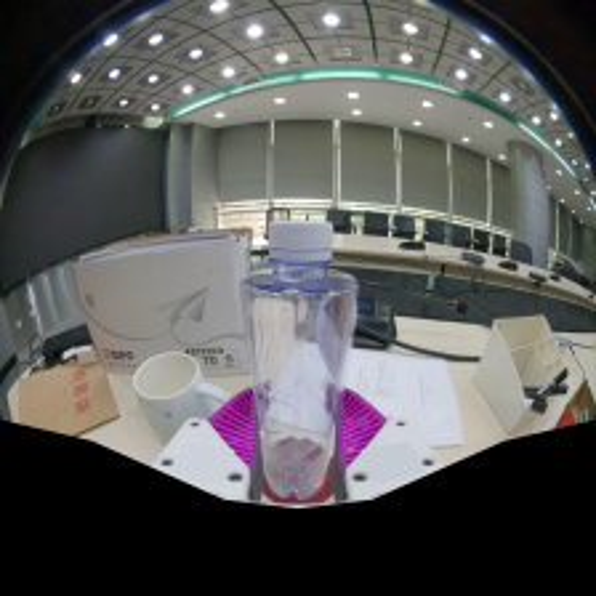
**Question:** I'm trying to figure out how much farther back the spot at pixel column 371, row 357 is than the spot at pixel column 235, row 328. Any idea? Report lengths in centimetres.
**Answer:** 8.4

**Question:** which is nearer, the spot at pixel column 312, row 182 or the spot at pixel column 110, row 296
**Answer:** spot at pixel column 110, row 296

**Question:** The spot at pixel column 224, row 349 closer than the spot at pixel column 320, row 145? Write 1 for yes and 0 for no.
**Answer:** 1

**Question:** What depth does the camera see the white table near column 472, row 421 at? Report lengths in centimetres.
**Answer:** 23.1

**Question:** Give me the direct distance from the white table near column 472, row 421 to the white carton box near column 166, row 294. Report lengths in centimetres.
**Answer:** 48.6

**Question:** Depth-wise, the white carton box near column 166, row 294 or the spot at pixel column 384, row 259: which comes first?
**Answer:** white carton box near column 166, row 294

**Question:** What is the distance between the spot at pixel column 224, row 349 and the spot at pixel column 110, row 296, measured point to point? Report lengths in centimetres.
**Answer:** 20.5

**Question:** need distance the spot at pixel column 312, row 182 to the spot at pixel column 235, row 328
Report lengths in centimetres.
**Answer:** 477.4

